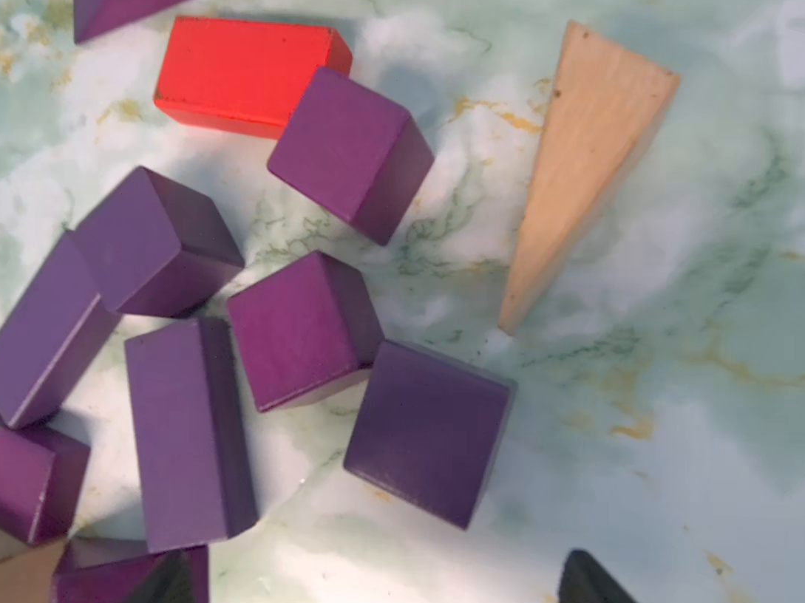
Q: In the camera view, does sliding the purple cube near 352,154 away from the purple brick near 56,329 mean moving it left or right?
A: right
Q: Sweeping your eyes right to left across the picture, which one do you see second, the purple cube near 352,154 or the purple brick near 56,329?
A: the purple brick
